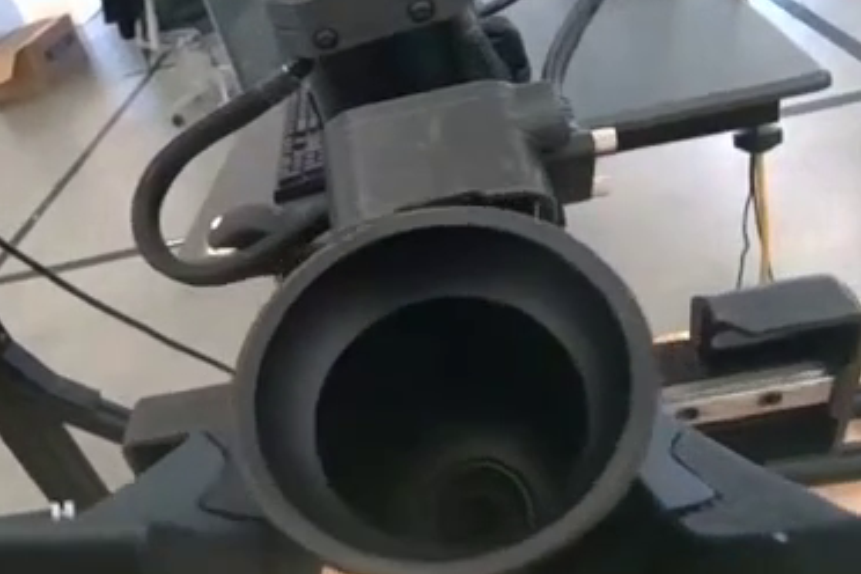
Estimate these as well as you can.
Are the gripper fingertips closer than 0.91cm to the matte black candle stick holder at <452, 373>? nope
